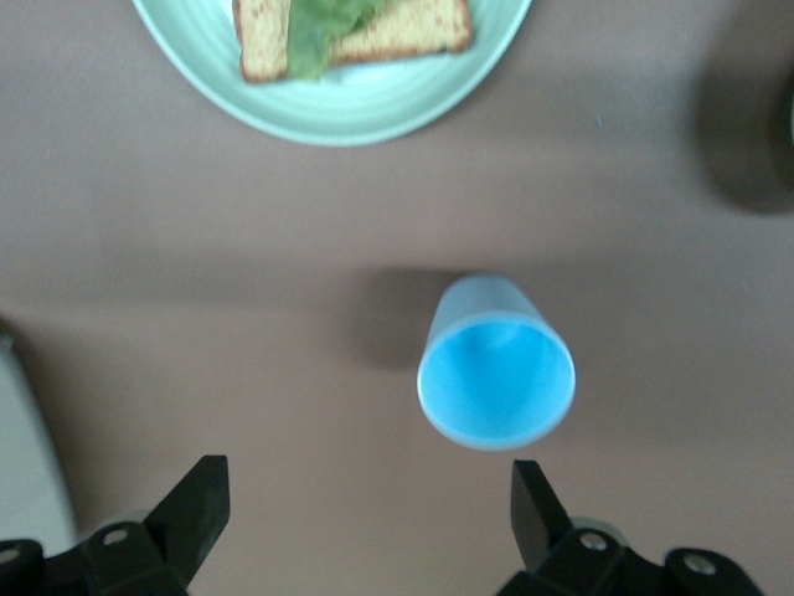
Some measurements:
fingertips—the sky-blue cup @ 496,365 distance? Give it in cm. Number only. 16.0
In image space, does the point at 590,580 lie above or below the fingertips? below
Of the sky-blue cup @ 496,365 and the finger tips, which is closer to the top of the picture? the sky-blue cup @ 496,365
